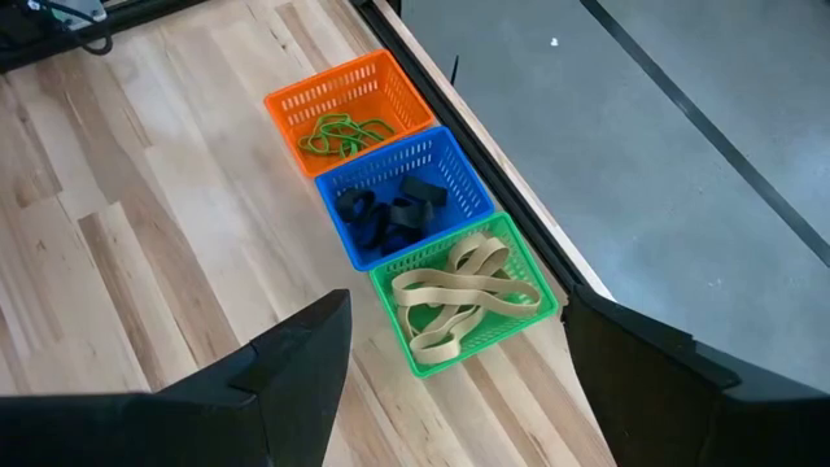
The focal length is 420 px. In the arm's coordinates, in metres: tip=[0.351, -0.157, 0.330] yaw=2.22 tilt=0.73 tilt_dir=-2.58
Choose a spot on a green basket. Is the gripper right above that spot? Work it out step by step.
Green basket: at (499, 326)
Spot straight below the gripper: (407, 376)
Error right in the picture ≈ 0.092 m
Error up in the picture ≈ 0.048 m
Picture right, in the arm's axes = (cos(yaw), sin(yaw)) = (cos(2.22), sin(2.22)) = (-0.605, 0.797)
Picture up, in the arm's axes = (-sin(yaw), cos(yaw)) = (-0.797, -0.605)
Move = error right × picture right + error up × picture up = 0.092 × (-0.605, 0.797) + 0.048 × (-0.797, -0.605) = (-0.094, 0.044) m
Goal = tip + move = (0.351, -0.157) + (-0.094, 0.044) = (0.257, -0.113) m
Distance to move = √((-0.094)² + 0.044²) = 0.104 m
Lined up (within 0.02 m)? 0.104 ≥ 0.02, so no
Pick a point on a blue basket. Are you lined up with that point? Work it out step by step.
Blue basket: at (424, 156)
Spot straight below the gripper: (407, 376)
Error right in the picture ≈ 0.015 m
Error up in the picture ≈ 0.238 m
Picture right, in the arm's axes = (cos(yaw), sin(yaw)) = (cos(2.22), sin(2.22)) = (-0.605, 0.797)
Picture up, in the arm's axes = (-sin(yaw), cos(yaw)) = (-0.797, -0.605)
Move = error right × picture right + error up × picture up = 0.015 × (-0.605, 0.797) + 0.238 × (-0.797, -0.605) = (-0.199, -0.132) m
Goal = tip + move = (0.351, -0.157) + (-0.199, -0.132) = (0.152, -0.289) m
Distance to move = √((-0.199)² + (-0.132)²) = 0.239 m
Lined up (within 0.02 m)? 0.239 ≥ 0.02, so no
